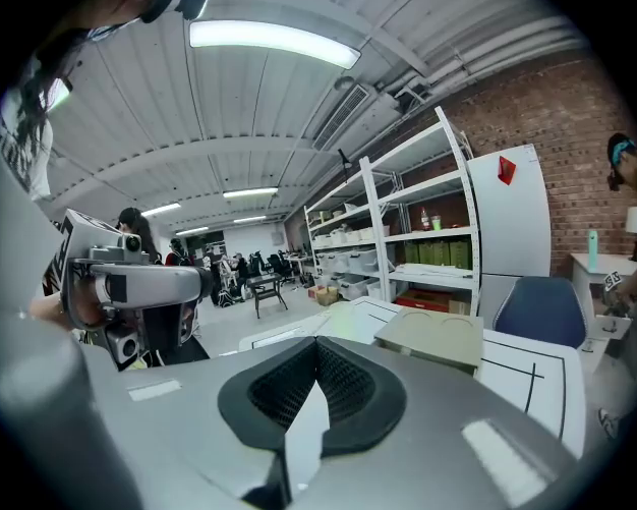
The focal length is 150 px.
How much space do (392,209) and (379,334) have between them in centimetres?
214.7

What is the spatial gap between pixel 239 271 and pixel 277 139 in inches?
132.26

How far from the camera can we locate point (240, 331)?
2109 mm

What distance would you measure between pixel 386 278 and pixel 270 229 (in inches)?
188.03

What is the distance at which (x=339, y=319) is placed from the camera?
43.5 cm

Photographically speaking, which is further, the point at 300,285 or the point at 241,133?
the point at 300,285

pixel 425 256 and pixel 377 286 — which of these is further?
pixel 377 286

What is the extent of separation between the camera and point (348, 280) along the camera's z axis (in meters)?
2.400

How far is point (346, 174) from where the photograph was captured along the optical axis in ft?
6.615

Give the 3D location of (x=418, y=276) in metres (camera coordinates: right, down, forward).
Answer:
(1.001, 0.209, 1.373)

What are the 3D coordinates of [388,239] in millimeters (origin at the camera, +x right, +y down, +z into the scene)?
(766, -170, 1606)

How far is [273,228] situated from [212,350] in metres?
4.559

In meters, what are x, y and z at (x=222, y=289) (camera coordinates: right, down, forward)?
(-2.360, 0.842, 3.356)

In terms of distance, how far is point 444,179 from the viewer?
92.7 centimetres

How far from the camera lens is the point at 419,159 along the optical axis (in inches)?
56.55

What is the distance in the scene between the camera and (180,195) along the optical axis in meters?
2.776

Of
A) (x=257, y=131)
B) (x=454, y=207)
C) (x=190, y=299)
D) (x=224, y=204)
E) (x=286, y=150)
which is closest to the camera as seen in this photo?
(x=190, y=299)

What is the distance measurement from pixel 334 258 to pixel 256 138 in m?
2.187

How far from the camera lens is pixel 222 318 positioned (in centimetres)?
265.4

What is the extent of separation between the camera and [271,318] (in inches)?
96.71

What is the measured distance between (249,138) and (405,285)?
3123 millimetres

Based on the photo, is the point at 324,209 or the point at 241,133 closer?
the point at 241,133

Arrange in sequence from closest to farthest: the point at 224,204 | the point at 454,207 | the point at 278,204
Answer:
the point at 454,207
the point at 224,204
the point at 278,204
